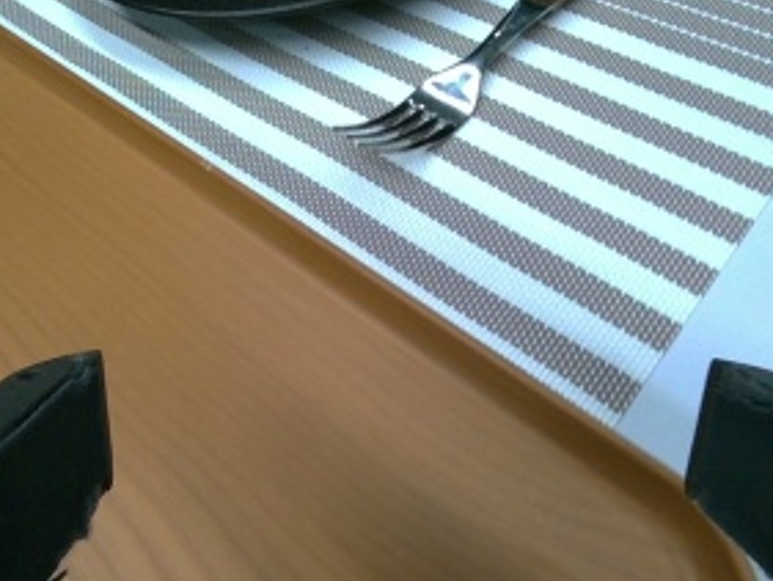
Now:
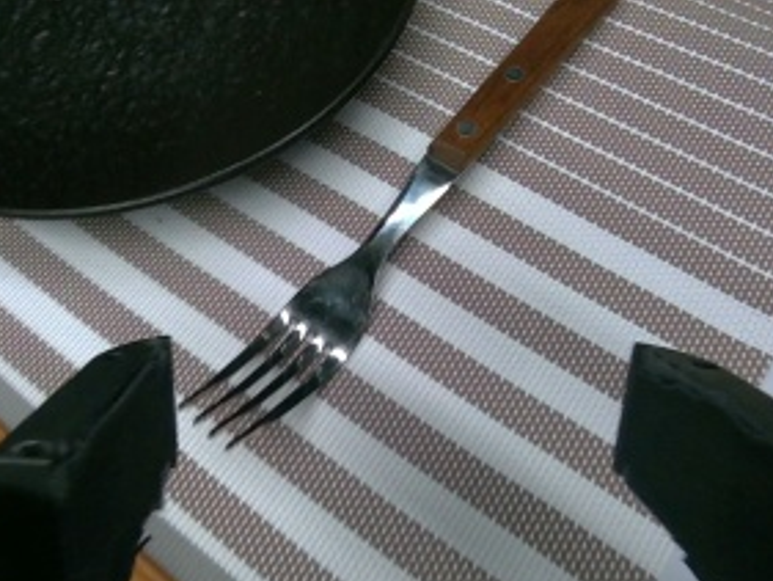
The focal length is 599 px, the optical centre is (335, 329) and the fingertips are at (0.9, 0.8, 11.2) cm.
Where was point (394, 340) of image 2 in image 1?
[495, 120]
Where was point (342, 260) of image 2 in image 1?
[449, 63]
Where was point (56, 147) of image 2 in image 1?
out of view
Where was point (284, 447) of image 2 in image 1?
[405, 183]
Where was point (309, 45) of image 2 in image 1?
out of view
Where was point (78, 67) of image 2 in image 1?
out of view
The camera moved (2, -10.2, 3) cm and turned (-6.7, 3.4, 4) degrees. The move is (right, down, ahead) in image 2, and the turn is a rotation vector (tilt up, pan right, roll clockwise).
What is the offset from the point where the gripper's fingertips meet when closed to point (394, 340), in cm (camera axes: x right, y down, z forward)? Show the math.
Match in image 1: (495, 120)
Lens distortion: small
With the camera's turn undone = (495, 120) rotated by (6.7, -3.4, -4) degrees = (447, 31)
Parallax in y = 31 - 340 = -309 px
Pixels from centre = 31 - 329 = -298 px
Depth = (focal length * move down - pixels from centre * move ahead) / parallax = (599 * (-10.2) - (-298) * 3) / (-309) = (-6109.8 - (-894)) / (-309) = -5215.8 / (-309) = 16.9 cm
Right of the camera = (x - centre x) * depth / focal length = (394 - 335) * 16.9 / 599 = 1.7 cm
Down from the camera = (y - centre y) * depth / focal length = (340 - 329) * 16.9 / 599 = 0.3 cm
Offset = (right, down, depth) - fingertips = (1.7, 0.3, 16.9) - (0.9, 0.8, 11.2) = (0.8, -0.5, 5.7) cm
Would closing now pinch that exact spot? no
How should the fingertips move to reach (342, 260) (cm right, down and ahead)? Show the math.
Match in image 1: (449, 63)
Lens distortion: small
With the camera's turn undone = (449, 63) rotated by (6.7, -3.4, -4) degrees = (396, -30)
Parallax in y = -30 - 260 = -290 px
Pixels from centre = -30 - 329 = -359 px
Depth = (focal length * move down - pixels from centre * move ahead) / parallax = (599 * (-10.2) - (-359) * 3) / (-290) = (-6109.8 - (-1077)) / (-290) = -5032.8 / (-290) = 17.4 cm
Right of the camera = (x - centre x) * depth / focal length = (342 - 335) * 17.4 / 599 = 0.2 cm
Down from the camera = (y - centre y) * depth / focal length = (260 - 329) * 17.4 / 599 = -2.0 cm
Offset = (right, down, depth) - fingertips = (0.2, -2.0, 17.4) - (0.9, 0.8, 11.2) = (-0.7, -2.8, 6.2) cm
Would closing now pinch that exact spot? no
